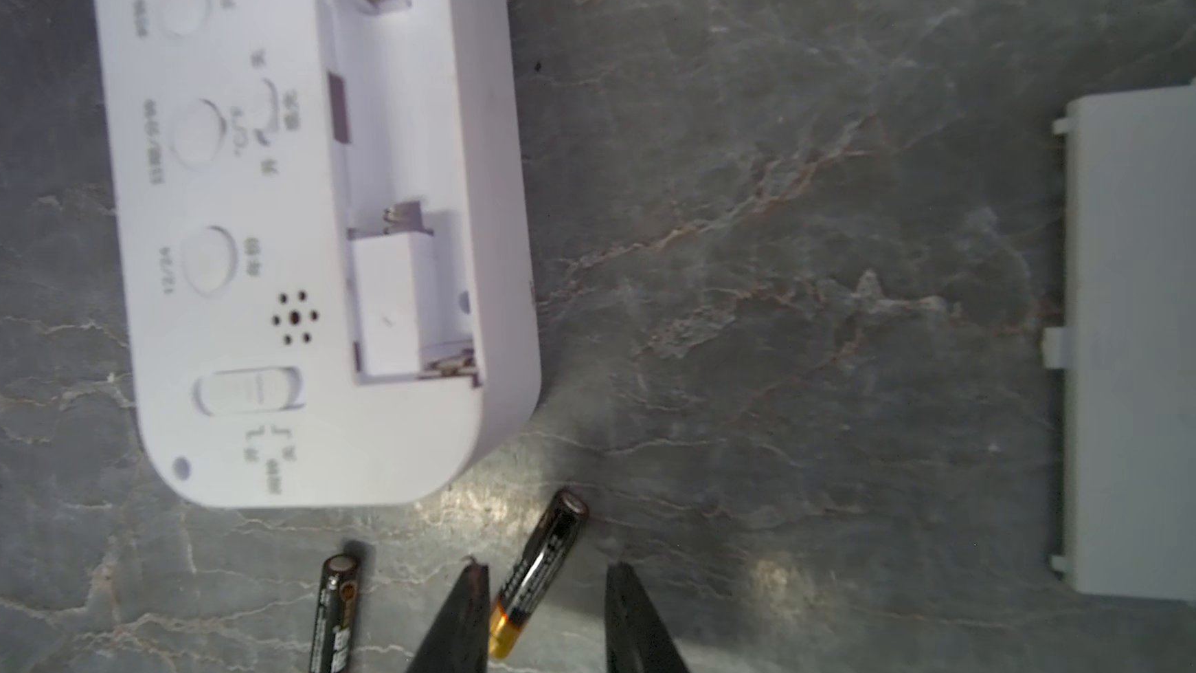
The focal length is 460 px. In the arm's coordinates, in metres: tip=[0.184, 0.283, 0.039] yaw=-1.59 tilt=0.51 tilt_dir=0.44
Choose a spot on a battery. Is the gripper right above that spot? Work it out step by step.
Battery: pixel (555, 535)
Where the gripper would land: (566, 545)
Offset right in the image ≈ -0.002 m
Offset up in the image ≈ 0.003 m
Image right, in the arm's axes = (cos(yaw), sin(yaw)) = (cos(-1.59), sin(-1.59)) = (-0.019, -1.000)
Image up, in the arm's axes = (-sin(yaw), cos(yaw)) = (1.000, -0.019)
Move = offset right * image right + offset up * image up = -0.002 * (-0.019, -1.000) + 0.003 * (1.000, -0.019) = (0.003, 0.002) m
Target = tip + move = (0.184, 0.283) + (0.003, 0.002) = (0.187, 0.285) m
Length of the move = sqrt(0.003^2 + 0.002^2) = 0.004 m
Lined up (within 0.02 m)? 0.004 < 0.02, so yes
